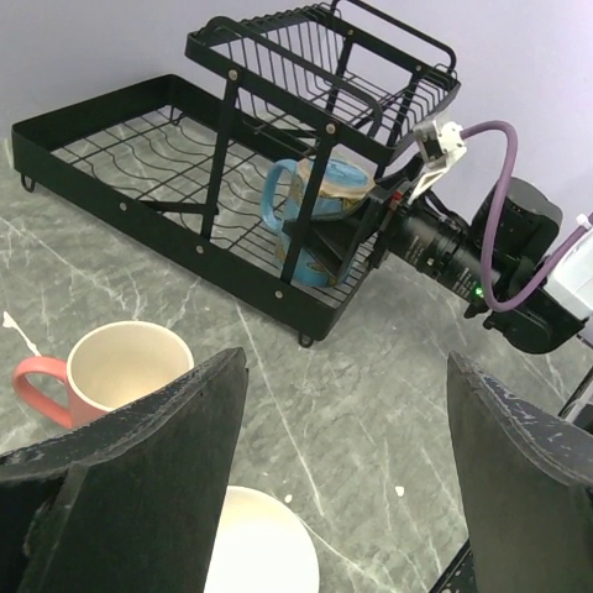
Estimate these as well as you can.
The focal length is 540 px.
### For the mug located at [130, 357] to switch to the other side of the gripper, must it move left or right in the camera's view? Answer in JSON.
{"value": "right"}

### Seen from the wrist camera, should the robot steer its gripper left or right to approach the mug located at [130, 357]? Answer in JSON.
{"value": "left"}

